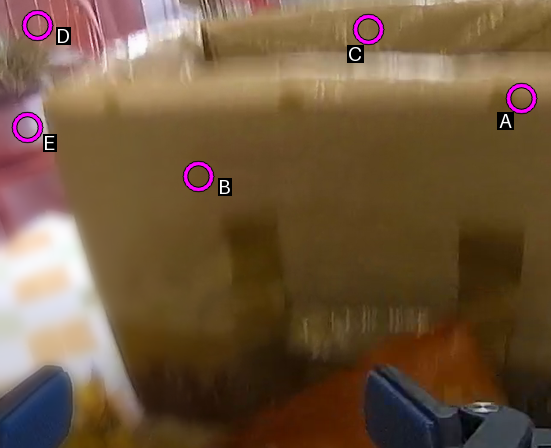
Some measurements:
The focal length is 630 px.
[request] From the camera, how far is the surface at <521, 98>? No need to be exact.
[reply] around 9 in
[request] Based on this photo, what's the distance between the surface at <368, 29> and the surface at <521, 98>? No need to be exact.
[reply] around 8 in
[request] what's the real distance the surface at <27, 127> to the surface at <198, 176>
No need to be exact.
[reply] around 36 in
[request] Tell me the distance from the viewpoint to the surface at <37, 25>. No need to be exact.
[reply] around 42 in
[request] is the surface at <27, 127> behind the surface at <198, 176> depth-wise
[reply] yes
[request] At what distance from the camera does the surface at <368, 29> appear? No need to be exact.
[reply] around 16 in
